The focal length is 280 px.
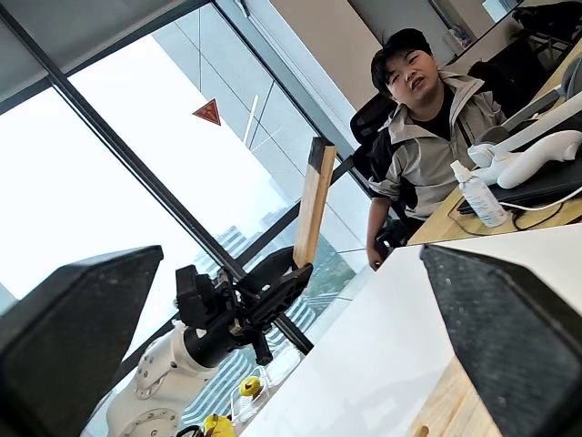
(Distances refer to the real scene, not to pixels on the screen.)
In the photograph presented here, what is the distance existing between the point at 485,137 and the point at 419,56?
0.415 meters

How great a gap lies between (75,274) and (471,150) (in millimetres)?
747

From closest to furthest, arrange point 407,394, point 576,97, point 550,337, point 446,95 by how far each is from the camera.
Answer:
point 550,337 < point 407,394 < point 576,97 < point 446,95

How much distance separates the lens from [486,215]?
1.650 feet

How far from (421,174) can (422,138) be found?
4.90 inches

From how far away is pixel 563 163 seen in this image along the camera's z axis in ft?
1.505

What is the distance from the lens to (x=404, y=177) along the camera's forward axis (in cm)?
106.4

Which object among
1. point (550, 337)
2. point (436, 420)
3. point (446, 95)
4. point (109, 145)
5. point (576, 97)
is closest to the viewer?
point (550, 337)

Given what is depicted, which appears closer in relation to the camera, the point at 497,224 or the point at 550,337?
the point at 550,337

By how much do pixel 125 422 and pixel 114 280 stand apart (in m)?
0.281

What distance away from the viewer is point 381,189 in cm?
112.9

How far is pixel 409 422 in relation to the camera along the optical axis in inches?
12.47

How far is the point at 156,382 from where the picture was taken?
28.2 cm

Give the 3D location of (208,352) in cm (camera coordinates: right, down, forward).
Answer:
(-8.6, 12.3, 29.0)

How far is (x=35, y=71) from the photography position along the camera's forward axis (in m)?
1.305

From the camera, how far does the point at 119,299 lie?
0.236ft

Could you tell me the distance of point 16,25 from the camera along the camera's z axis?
4.103 ft

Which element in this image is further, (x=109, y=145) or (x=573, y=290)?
(x=109, y=145)

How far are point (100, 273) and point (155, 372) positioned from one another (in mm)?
275

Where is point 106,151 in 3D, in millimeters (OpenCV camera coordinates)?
(-975, -442, 1468)

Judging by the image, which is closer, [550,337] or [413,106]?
[550,337]

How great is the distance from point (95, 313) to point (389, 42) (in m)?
1.125

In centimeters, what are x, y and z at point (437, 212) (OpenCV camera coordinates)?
(40.4, -6.1, 75.9)
